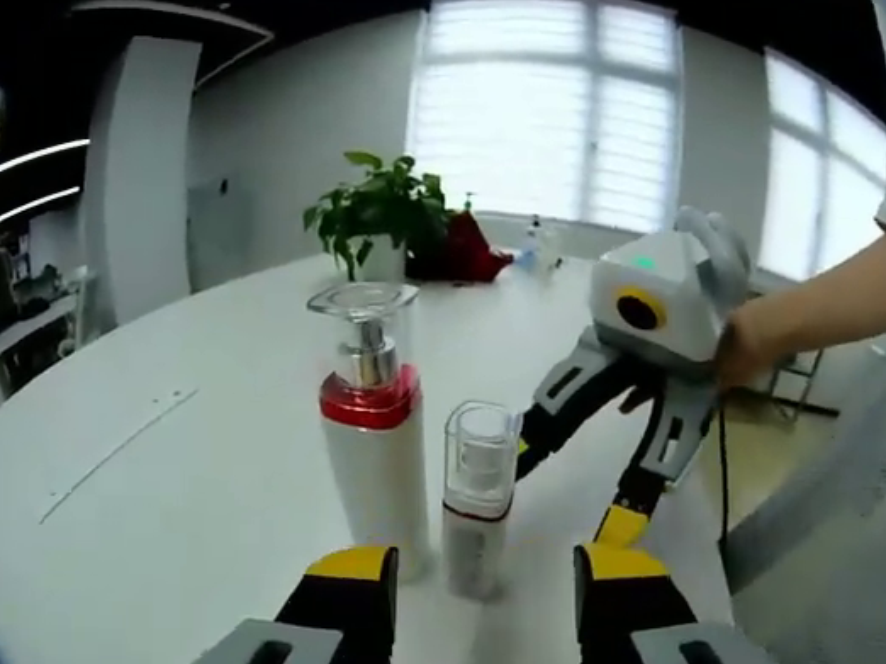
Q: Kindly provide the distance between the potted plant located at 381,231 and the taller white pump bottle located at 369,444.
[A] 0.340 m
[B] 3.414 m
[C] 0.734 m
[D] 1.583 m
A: C
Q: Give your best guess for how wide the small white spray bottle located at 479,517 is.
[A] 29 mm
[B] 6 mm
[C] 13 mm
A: A
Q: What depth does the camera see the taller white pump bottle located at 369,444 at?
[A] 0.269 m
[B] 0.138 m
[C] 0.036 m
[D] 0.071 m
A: B
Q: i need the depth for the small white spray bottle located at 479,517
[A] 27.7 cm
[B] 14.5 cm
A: B
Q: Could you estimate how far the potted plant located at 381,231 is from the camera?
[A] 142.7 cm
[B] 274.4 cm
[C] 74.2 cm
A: C
